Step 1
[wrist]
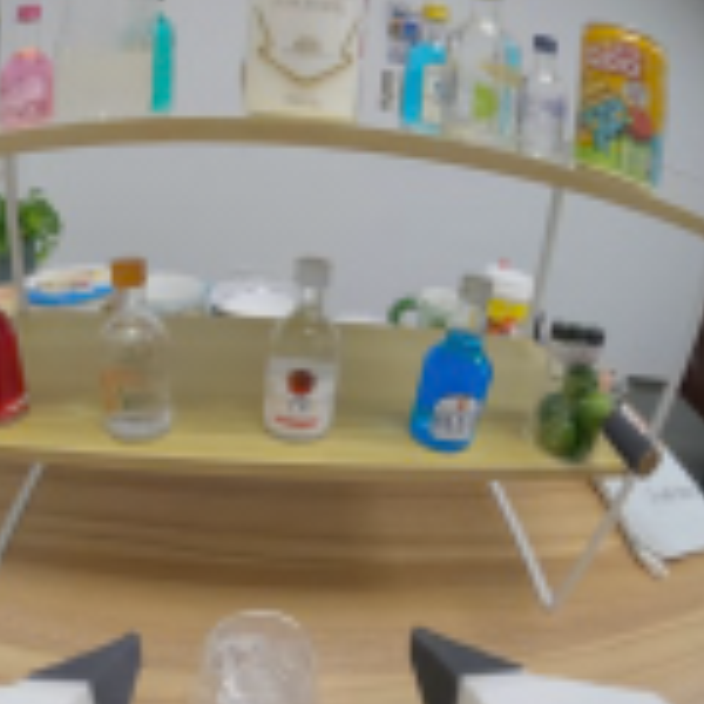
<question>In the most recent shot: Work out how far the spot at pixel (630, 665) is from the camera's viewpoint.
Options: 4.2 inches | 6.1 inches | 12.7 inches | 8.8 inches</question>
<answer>12.7 inches</answer>
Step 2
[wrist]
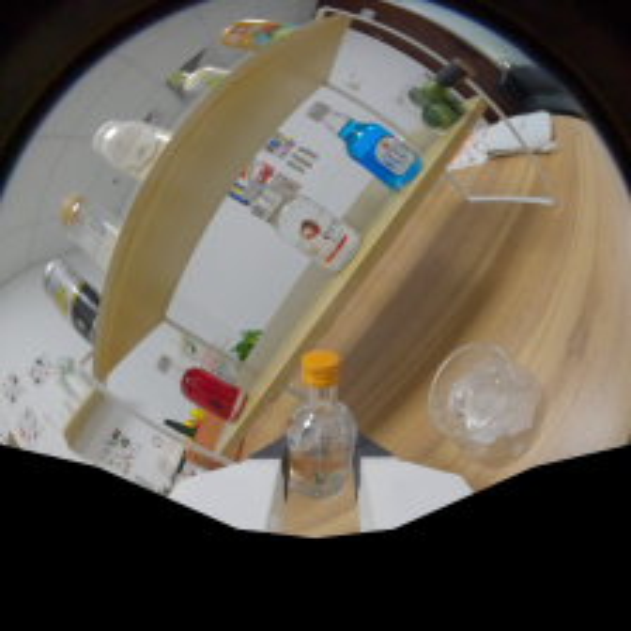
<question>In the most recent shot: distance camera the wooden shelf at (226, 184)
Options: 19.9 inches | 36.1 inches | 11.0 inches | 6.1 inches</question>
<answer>11.0 inches</answer>
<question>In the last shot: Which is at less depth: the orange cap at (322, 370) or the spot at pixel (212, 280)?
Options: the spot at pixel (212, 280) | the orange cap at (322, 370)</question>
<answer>the orange cap at (322, 370)</answer>
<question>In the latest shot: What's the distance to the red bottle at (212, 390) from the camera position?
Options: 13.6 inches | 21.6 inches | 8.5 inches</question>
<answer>8.5 inches</answer>
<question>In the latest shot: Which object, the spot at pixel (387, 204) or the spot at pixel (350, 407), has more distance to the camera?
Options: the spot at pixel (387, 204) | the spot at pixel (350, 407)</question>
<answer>the spot at pixel (350, 407)</answer>
